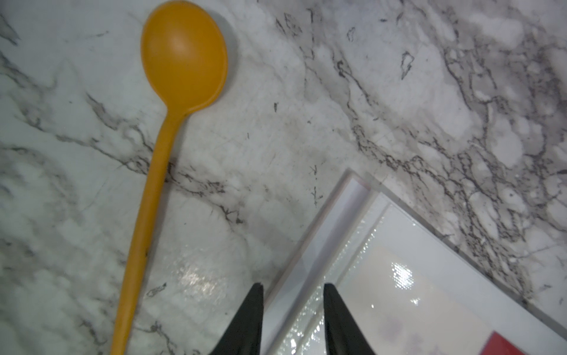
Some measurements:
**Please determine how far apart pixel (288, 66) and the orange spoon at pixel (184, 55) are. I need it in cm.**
Roughly 5.1 cm

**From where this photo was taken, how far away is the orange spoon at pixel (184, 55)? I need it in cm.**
Roughly 9.2 cm

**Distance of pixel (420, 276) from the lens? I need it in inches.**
Roughly 4.2 in

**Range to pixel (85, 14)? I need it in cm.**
Roughly 9.7 cm

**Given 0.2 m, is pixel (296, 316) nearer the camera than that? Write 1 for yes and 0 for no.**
1

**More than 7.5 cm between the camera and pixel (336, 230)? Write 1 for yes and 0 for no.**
1

